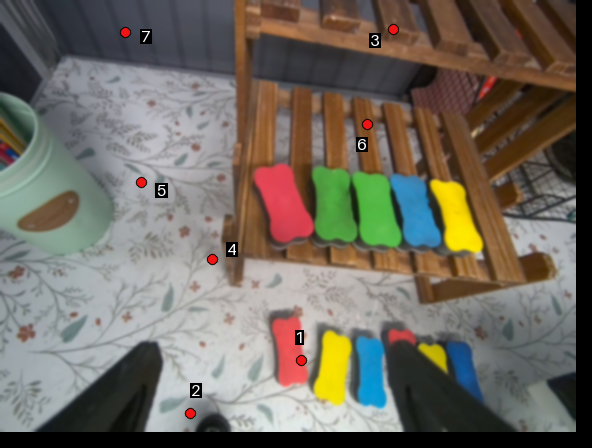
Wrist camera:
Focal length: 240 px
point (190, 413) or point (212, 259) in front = point (190, 413)
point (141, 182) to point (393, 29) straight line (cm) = 37.3
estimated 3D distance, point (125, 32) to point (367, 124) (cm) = 50.4
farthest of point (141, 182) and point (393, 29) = point (141, 182)
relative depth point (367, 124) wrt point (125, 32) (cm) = -15.7
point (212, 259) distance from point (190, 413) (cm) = 16.9
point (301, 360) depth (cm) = 29.7
